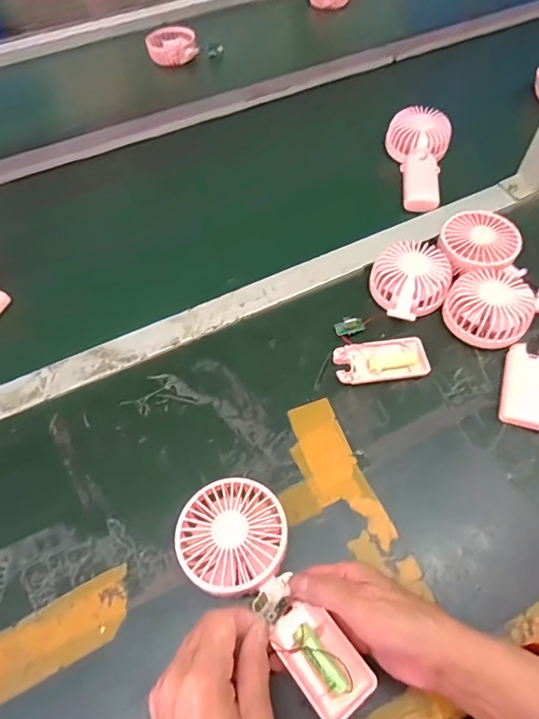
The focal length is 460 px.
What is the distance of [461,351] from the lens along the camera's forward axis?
0.499 m

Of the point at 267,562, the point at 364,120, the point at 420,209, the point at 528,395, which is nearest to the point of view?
the point at 267,562

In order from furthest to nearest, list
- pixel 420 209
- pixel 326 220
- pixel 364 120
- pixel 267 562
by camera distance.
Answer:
pixel 326 220, pixel 364 120, pixel 420 209, pixel 267 562

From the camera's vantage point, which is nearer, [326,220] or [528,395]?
[528,395]

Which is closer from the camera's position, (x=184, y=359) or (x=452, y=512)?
(x=452, y=512)

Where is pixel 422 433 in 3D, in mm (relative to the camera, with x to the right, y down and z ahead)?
(150, 72, 448)

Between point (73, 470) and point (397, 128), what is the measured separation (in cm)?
60.4

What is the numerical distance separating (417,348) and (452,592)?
232 mm

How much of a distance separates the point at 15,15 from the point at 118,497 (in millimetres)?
1087

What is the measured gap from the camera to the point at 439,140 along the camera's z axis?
63.7 cm

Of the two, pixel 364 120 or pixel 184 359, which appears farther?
pixel 364 120

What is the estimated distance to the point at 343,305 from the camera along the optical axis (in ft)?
1.764

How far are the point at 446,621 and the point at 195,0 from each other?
1126 mm

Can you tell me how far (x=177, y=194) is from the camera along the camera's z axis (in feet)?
3.354

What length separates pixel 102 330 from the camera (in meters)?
1.032

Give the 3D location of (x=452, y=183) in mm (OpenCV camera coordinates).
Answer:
(353, -338, 883)

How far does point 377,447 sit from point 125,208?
31.63 inches

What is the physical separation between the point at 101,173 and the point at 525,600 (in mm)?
991

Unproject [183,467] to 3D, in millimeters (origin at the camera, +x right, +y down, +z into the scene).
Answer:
(-82, 103, 439)

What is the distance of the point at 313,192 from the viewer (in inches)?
40.03

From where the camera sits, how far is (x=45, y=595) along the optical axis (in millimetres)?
378

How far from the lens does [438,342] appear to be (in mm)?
506

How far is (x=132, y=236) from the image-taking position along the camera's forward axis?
1.017 m
